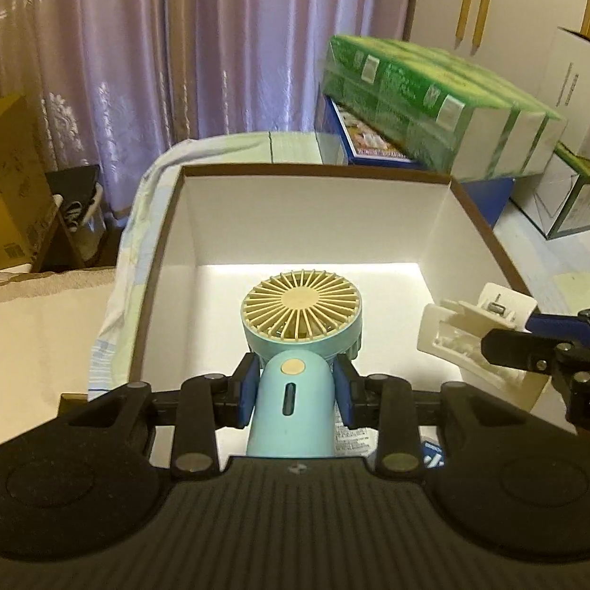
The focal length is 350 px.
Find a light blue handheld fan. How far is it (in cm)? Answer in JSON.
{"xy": [297, 334], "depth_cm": 14.3}
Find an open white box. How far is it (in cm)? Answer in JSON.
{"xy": [306, 221], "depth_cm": 32.0}
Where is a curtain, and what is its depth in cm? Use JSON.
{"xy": [192, 54], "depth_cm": 102.8}
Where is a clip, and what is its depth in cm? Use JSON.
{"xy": [473, 329], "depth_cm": 17.0}
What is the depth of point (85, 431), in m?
0.06
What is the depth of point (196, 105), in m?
1.19
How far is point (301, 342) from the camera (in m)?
0.14
